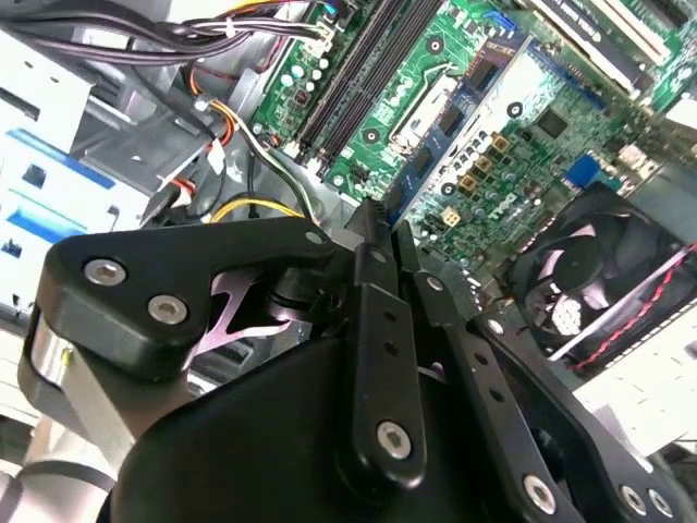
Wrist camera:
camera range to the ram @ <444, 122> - 15.6 cm
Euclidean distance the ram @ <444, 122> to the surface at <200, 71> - 23.0 cm
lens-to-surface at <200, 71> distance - 31.4 cm
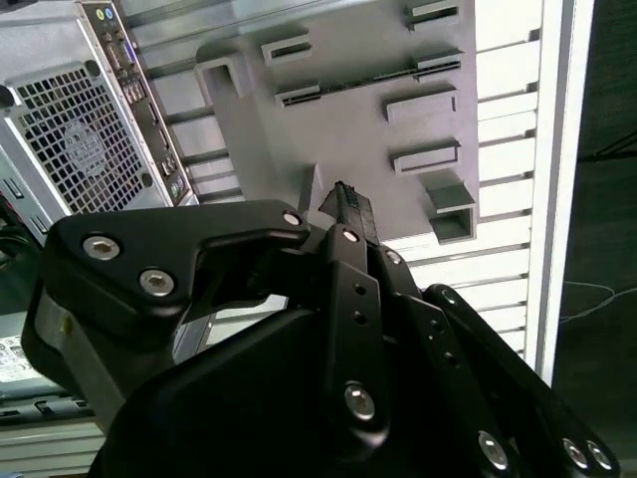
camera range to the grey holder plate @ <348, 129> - 34.0 cm
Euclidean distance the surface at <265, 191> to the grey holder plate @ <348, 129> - 9.8 cm
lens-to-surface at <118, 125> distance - 27.5 cm
